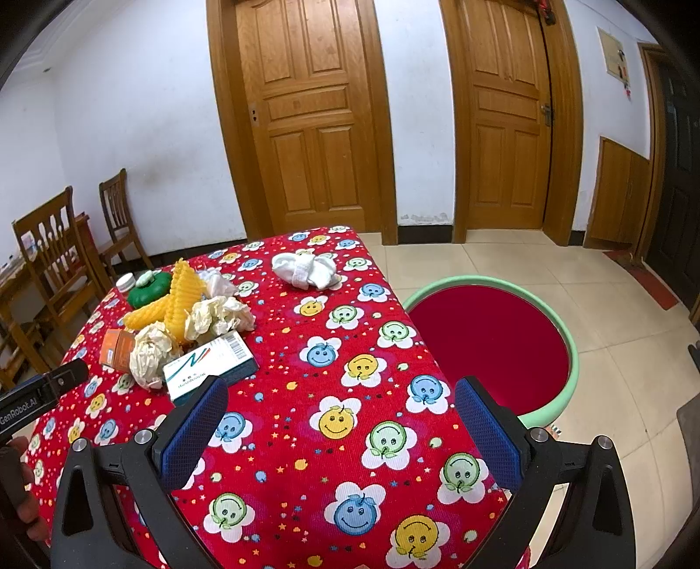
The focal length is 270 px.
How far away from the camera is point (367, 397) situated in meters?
0.201

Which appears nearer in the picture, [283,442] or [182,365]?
[283,442]

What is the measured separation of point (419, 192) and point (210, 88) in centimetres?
144.0

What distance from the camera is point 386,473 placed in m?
0.149

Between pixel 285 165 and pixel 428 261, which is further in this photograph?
pixel 285 165

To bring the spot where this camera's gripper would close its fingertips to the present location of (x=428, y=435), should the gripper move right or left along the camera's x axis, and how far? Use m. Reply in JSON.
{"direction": "right", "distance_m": 0.058}

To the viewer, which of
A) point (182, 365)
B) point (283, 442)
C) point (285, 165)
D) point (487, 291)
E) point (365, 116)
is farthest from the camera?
point (285, 165)

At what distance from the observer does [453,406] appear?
0.597ft

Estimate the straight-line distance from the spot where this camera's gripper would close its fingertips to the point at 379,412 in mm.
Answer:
80

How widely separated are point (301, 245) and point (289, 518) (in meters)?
0.404

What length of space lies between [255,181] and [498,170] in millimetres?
1656

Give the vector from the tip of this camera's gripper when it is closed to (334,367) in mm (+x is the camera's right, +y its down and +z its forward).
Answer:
(-10, 23, 104)

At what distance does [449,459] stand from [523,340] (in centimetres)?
27.8

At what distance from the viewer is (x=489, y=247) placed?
1.520 metres

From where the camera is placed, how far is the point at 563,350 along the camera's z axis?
244 millimetres

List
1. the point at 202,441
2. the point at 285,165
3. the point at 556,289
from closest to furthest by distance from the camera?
the point at 202,441 < the point at 556,289 < the point at 285,165

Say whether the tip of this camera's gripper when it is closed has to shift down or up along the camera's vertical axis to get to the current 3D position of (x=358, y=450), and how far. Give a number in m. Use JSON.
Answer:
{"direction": "down", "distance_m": 0.068}

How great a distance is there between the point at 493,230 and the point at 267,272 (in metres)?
1.858

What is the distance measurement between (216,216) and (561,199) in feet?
8.023

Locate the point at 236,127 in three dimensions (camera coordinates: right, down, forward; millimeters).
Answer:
(-647, -1036, 1296)

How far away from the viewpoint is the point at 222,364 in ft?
0.726

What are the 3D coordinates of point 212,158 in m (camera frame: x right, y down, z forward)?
(-0.825, -0.884, 1.392)

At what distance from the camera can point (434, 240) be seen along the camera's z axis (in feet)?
5.271

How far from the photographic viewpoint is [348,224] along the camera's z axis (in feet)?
5.952

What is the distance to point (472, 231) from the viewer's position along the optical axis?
1.717 meters

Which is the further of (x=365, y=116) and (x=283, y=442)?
(x=365, y=116)

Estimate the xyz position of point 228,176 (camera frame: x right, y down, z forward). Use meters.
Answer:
(-0.728, -0.773, 1.465)
